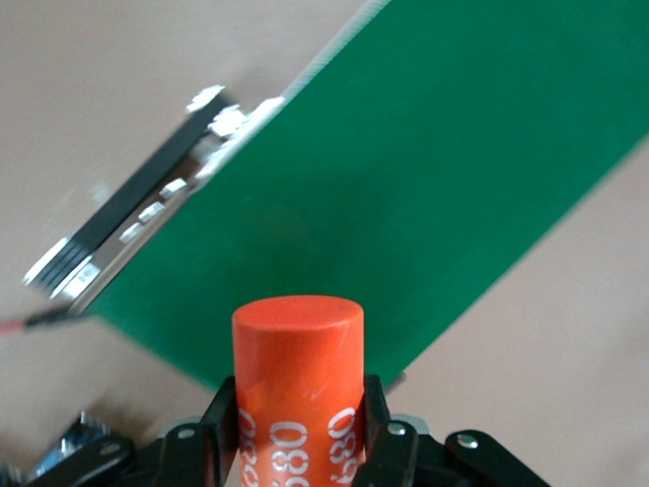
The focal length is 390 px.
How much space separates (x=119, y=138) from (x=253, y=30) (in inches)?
3.83

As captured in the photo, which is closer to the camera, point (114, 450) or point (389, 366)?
point (114, 450)

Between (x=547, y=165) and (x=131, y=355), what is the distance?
0.915ft

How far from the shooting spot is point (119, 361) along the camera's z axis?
0.869ft

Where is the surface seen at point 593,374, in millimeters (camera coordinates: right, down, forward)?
(245, 117, 358)

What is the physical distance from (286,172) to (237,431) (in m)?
0.109

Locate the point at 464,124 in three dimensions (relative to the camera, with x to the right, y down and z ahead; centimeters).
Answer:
(6.5, -5.9, 18.5)

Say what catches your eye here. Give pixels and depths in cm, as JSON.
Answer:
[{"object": "orange cylinder", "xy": [298, 390], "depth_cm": 11.7}]

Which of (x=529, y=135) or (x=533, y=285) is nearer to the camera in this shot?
(x=529, y=135)

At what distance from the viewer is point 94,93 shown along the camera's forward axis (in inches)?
8.39

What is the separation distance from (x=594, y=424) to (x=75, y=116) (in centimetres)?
49.7

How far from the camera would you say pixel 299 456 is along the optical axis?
0.120 m

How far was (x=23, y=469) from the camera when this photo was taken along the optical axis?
27.6cm

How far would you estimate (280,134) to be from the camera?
17.2cm

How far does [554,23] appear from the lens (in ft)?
0.585

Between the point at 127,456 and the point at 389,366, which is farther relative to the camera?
the point at 389,366

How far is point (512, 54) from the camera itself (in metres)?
0.179

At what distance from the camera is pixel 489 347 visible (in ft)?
1.062
